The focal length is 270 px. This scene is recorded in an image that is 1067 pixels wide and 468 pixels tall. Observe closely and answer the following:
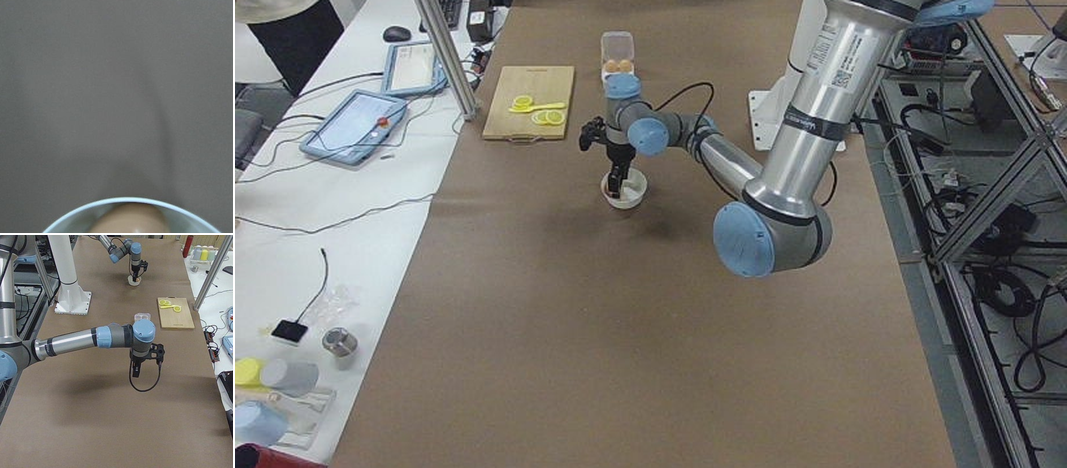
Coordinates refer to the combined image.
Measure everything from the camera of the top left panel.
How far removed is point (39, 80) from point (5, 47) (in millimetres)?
34

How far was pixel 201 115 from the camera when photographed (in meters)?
0.17

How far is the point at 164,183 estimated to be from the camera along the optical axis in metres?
0.17

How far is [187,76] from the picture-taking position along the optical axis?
0.567 ft

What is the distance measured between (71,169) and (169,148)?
6.6 cm

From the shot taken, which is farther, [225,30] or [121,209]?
[225,30]

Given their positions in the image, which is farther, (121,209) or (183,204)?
(183,204)

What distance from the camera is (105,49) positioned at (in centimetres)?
17.9

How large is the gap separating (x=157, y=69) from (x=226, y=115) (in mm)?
52

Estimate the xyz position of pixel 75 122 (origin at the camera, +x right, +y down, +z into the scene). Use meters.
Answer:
(-0.028, 0.004, 0.178)

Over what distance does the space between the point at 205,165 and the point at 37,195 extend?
0.11 meters

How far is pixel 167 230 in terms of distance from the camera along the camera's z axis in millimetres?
147

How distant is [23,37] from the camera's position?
185 millimetres

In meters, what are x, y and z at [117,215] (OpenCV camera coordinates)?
(0.001, 0.054, 0.145)

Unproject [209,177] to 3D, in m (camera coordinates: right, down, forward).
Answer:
(0.058, 0.038, 0.167)

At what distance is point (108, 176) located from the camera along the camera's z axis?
0.17 meters

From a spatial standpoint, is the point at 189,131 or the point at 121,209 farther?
the point at 189,131

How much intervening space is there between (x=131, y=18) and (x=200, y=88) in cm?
6.5

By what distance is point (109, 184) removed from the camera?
173mm

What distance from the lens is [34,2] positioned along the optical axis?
0.19m

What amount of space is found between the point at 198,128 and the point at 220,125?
0.01 m
